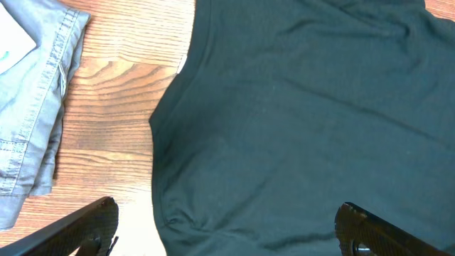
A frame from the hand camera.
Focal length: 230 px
- The grey garment at (33,82) to the right of the gripper? Answer yes or no.
- no
- If the black fabric at (302,121) were picked up and set down at the grey garment at (33,82), which way would it have moved across the image: left or right?
- left
- Is the grey garment at (33,82) a place that the black fabric at (302,121) reaches by moving closer to the camera or farther from the camera?
- closer
- In screen terms, is the grey garment at (33,82) up or down from the black fabric at (302,121)?
- up
